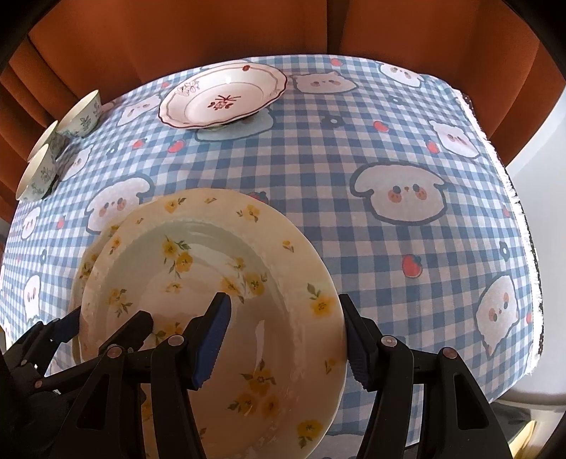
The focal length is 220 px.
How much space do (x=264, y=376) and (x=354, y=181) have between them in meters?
0.189

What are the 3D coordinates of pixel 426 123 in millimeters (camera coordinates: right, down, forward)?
(222, -168, 257)

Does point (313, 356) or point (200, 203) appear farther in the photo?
point (200, 203)

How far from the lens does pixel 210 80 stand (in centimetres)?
27.8

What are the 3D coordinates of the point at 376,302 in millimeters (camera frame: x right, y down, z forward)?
(77, 59, 161)

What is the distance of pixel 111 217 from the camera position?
20.4 cm

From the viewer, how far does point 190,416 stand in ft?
0.135

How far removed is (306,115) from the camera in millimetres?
255

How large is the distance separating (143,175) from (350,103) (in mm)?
296

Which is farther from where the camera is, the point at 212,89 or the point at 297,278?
the point at 212,89

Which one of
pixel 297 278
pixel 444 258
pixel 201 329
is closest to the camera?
pixel 201 329

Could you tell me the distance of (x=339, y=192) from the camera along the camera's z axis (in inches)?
8.03

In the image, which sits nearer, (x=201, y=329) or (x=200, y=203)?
(x=201, y=329)

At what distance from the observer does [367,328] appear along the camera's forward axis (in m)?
0.080

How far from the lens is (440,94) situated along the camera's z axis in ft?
0.971

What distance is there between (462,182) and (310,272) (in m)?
0.262

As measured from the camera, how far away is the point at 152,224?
5.18 inches

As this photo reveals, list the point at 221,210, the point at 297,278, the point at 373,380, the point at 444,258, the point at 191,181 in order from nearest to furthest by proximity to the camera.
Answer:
the point at 373,380
the point at 297,278
the point at 221,210
the point at 444,258
the point at 191,181

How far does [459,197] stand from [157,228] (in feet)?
1.018

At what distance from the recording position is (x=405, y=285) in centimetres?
16.6

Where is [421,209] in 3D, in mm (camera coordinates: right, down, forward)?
(145, -23, 195)

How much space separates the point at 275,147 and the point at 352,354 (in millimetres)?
213

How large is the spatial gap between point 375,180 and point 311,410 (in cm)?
20.8
